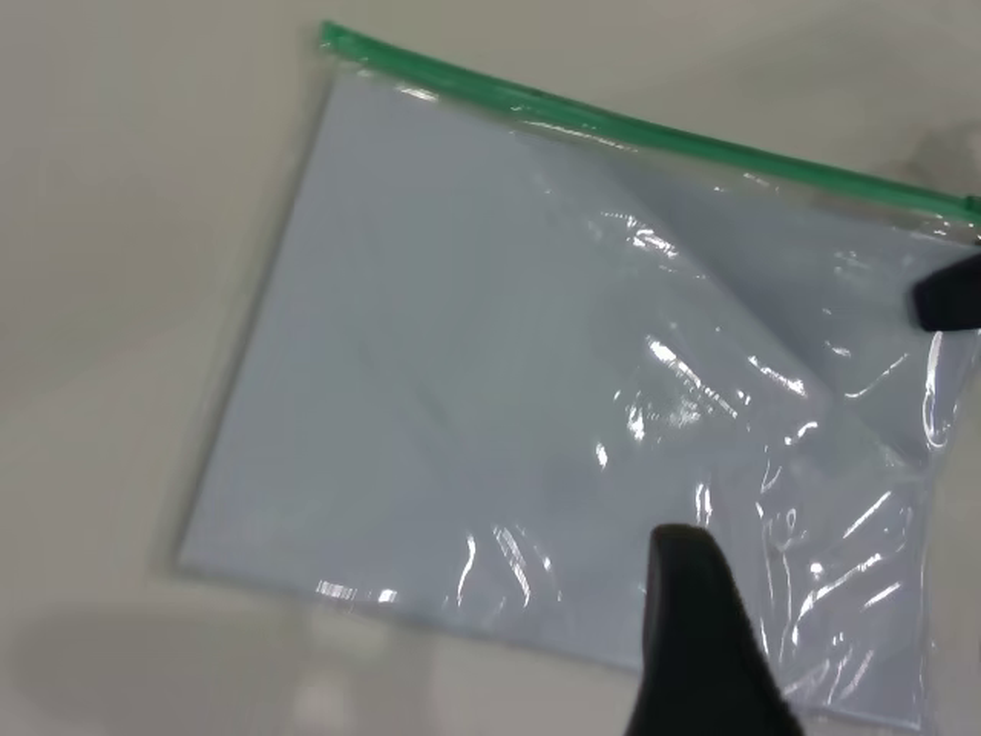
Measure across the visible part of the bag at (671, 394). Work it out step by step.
Physical span ≈ 29.8 cm
Edge pixels: (258, 297), (938, 457)
Apparent span = √((938 − 258)² + (457 − 297)²) = 699 px
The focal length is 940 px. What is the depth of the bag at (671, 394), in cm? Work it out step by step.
Distance = focal length × physical span / apparent span = 940 × 29.8 / 699 = 40.1 cm
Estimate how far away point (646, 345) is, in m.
0.401
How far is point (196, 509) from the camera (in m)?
0.347
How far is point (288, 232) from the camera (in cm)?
38.3
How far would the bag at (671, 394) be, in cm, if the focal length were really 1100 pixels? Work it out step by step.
Distance = focal length × physical span / apparent span = 1100 × 29.8 / 699 = 46.9 cm
